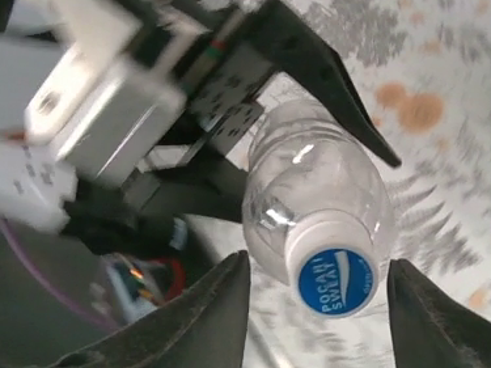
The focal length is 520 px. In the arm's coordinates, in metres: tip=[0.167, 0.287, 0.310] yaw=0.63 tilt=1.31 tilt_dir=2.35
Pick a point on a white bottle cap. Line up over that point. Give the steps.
White bottle cap: pixel (329, 254)
Going straight down, the gripper lands at: (343, 279)
Offset right in the picture ≈ -0.001 m
Offset up in the picture ≈ 0.007 m
Picture right, in the arm's axes = (cos(yaw), sin(yaw)) = (cos(0.63), sin(0.63)) = (0.808, 0.589)
Picture up, in the arm's axes = (-sin(yaw), cos(yaw)) = (-0.589, 0.808)
Move = offset right · picture right + offset up · picture up = -0.001 · (0.808, 0.589) + 0.007 · (-0.589, 0.808) = (-0.005, 0.005) m
New position = tip + move = (0.167, 0.287) + (-0.005, 0.005) = (0.162, 0.292) m
Length of the move = √((-0.005)² + 0.005²) = 0.007 m
Lined up before moving (within 0.02 m)? 0.007 < 0.02, so yes
